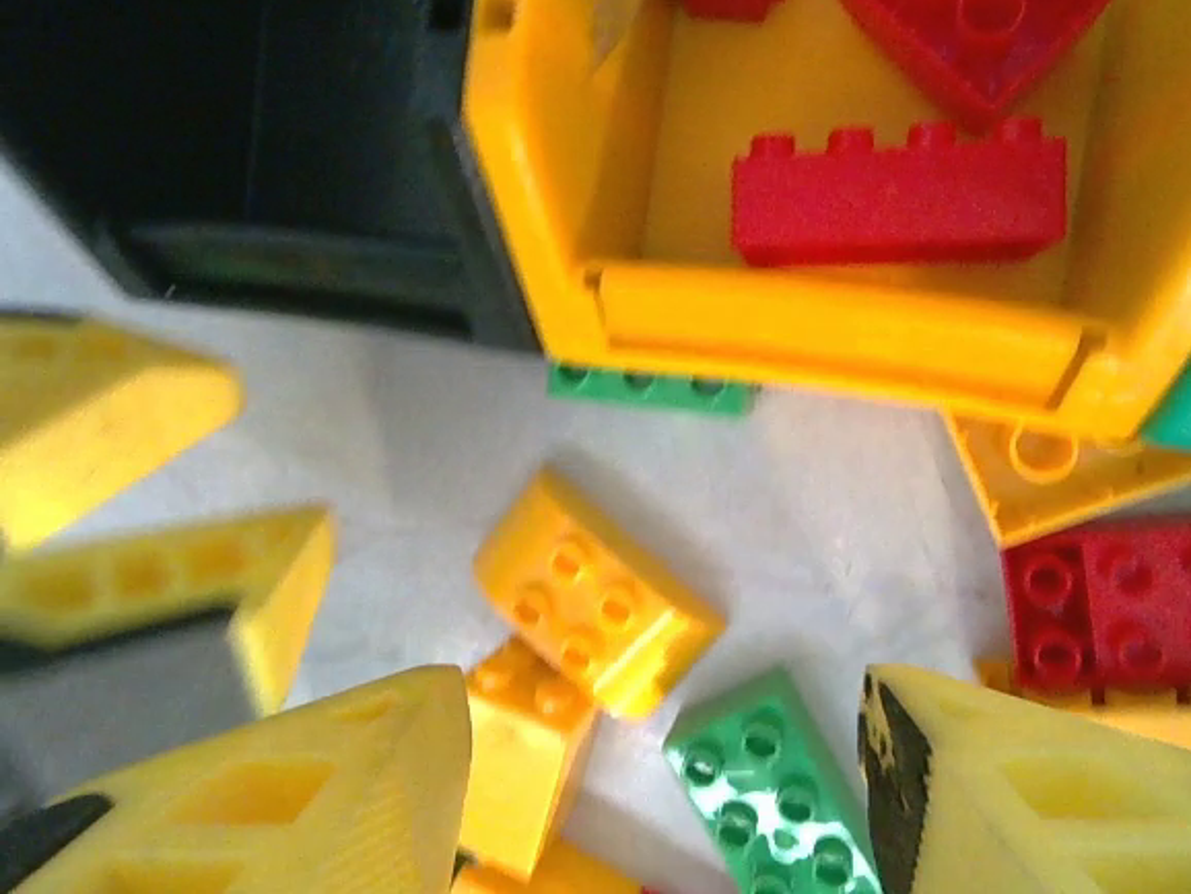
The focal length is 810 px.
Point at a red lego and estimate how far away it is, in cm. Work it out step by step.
Pixel: (940, 198)
Edge pixels: (733, 199), (1064, 188)
Span in pixels = sqrt((1064 - 733)^2 + (199 - 188)^2) = 331 px
Real span ≈ 6.3 cm
Distance = focal length * real span / span in pixels = 810 * 6.3 / 331 = 15.4 cm
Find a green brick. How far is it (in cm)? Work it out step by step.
Pixel: (753, 761)
Edge pixels: (714, 839), (836, 771)
Span in pixels = sqrt((836 - 714)^2 + (839 - 771)^2) = 140 px
Real span ≈ 3.3 cm
Distance = focal length * real span / span in pixels = 810 * 3.3 / 140 = 19.1 cm
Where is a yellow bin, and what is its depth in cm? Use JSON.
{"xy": [610, 106], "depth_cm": 16.6}
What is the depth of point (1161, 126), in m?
0.14
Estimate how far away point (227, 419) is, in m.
0.20
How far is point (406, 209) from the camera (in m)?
0.22
